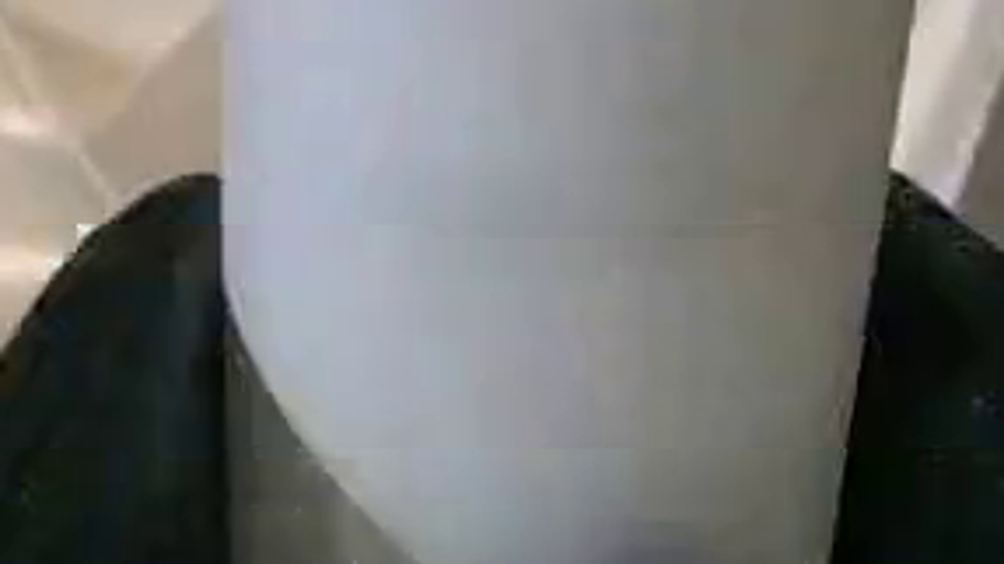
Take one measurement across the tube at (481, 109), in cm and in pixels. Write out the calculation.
Physical size: about 3.4 cm
Opposite edges: (229, 104), (890, 118)
Size in pixels = sqrt((890 - 229)^2 + (118 - 104)^2) = 661 px
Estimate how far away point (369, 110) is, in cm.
6.6
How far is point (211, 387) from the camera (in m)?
0.080
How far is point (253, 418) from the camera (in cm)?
7.8
